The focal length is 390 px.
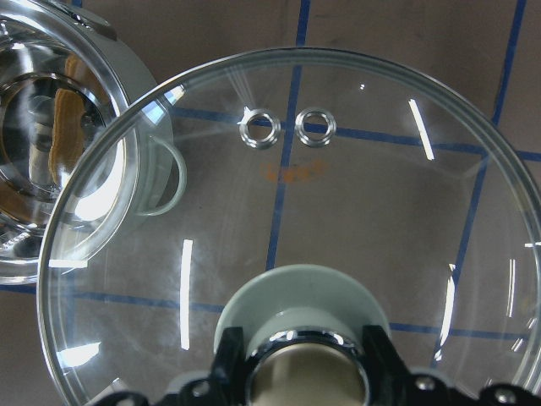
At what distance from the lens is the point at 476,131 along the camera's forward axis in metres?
0.177

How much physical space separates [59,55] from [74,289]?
10.39 inches

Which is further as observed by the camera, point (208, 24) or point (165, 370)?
point (208, 24)

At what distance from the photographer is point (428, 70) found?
0.439 meters

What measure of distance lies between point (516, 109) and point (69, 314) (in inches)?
19.26

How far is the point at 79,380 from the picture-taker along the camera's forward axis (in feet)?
0.625

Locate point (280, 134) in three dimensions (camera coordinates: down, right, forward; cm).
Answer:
(-6.0, 0.4, 35.6)

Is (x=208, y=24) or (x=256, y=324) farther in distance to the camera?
(x=208, y=24)

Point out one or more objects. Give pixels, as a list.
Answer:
- lid (338, 195)

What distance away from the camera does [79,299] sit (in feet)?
0.663

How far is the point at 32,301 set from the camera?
48.5cm

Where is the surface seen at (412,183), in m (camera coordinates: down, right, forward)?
(-0.019, 0.148, 0.424)

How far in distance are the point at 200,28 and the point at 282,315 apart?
1.214ft

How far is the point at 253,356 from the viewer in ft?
0.424

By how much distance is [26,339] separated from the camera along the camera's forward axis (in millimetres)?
496

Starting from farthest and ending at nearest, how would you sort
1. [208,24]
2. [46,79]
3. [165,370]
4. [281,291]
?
1. [208,24]
2. [46,79]
3. [165,370]
4. [281,291]

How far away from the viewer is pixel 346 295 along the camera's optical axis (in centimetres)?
15.1
